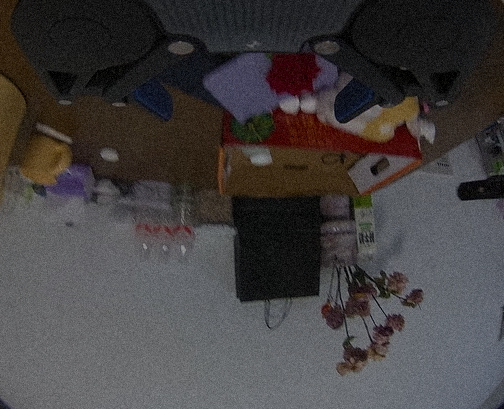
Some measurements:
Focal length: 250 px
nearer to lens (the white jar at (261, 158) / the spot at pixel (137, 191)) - The white jar at (261, 158)
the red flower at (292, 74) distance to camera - 0.222 metres
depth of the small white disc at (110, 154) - 0.452 metres
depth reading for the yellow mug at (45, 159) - 0.362 metres
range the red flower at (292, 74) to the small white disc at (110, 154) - 0.410 metres
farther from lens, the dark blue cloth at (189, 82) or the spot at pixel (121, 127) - The spot at pixel (121, 127)
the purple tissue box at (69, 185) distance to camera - 0.497 metres
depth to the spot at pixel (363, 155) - 0.493 metres
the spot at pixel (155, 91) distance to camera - 0.104 metres
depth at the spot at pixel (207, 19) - 0.042 metres
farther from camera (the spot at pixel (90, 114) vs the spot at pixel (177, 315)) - The spot at pixel (177, 315)
